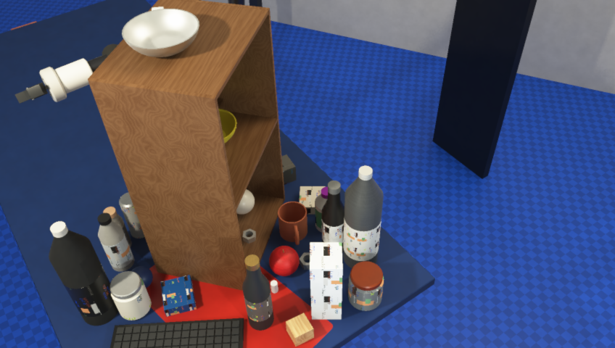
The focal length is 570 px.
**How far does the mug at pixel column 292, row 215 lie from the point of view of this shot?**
1.54 m.

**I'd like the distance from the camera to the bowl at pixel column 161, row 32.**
1.13 m.

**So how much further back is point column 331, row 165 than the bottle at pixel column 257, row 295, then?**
1.75 m.

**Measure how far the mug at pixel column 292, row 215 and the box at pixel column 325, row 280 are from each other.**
0.34 m.

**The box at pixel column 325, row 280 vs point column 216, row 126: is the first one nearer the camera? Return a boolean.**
False

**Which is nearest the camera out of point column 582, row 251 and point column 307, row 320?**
Point column 307, row 320.

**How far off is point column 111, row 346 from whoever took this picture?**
1.29 m.

